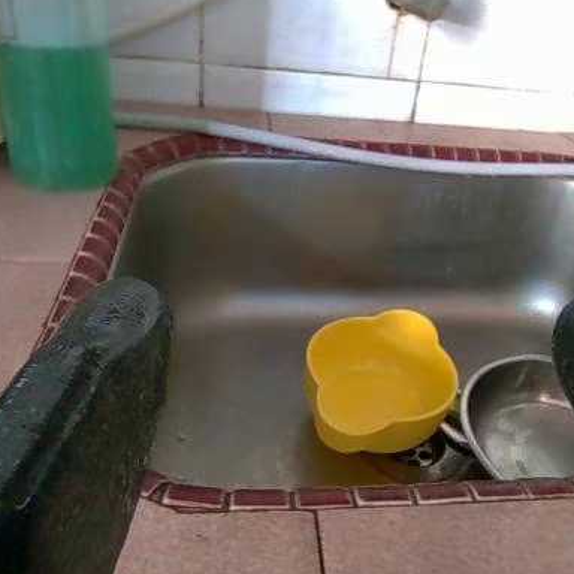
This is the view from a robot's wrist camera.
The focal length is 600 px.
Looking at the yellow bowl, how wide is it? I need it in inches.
4.2 inches
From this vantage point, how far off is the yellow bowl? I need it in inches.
17.4 inches
